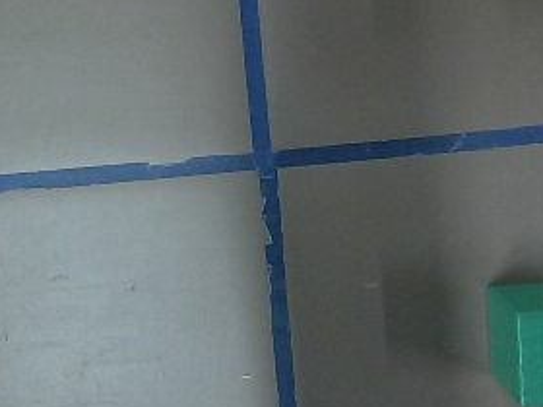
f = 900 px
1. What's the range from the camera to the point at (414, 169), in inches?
19.4
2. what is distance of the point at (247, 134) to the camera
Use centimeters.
48.3
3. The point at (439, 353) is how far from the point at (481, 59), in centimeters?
16.2
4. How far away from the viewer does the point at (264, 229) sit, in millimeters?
493
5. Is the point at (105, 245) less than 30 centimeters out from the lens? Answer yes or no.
No
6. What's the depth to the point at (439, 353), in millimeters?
512
